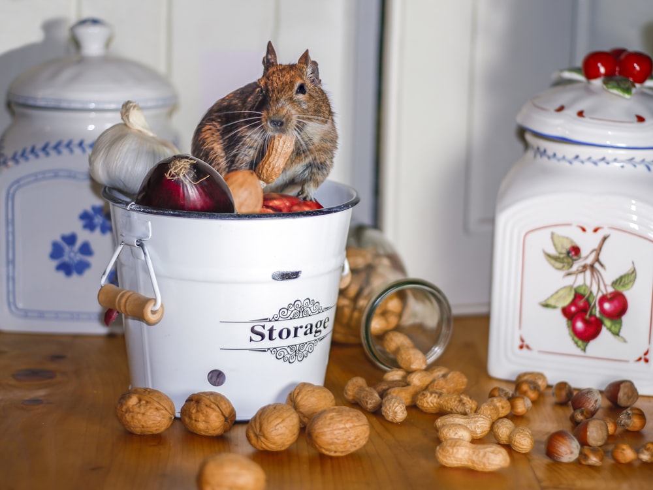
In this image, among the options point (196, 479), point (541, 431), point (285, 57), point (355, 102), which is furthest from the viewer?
point (355, 102)

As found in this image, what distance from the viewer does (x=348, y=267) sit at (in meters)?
0.79

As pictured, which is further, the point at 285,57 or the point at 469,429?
the point at 285,57

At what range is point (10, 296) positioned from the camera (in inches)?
35.3

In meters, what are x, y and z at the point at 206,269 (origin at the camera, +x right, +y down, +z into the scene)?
(-0.10, 0.02, 0.64)

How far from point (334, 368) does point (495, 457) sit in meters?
0.26

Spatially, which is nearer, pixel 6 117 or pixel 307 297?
pixel 307 297

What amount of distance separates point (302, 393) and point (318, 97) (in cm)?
25

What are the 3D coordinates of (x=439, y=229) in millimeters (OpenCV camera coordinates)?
(140, -19, 1000)

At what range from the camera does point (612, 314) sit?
2.51ft

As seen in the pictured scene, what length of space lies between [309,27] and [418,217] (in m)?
0.27

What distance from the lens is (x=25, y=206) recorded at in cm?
88

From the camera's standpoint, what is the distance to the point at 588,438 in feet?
2.17

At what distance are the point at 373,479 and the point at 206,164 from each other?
0.28 meters

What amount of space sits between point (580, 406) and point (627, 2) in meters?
0.54

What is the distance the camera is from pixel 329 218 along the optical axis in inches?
26.2

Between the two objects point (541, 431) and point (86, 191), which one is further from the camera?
point (86, 191)

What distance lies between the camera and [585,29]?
99 centimetres

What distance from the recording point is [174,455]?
633 mm

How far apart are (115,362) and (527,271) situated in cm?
43

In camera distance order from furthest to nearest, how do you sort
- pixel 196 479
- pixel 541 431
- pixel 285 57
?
pixel 285 57 → pixel 541 431 → pixel 196 479

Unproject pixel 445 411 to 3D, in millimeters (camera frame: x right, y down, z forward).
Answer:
(106, 148, 720)

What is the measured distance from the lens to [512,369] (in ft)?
2.66
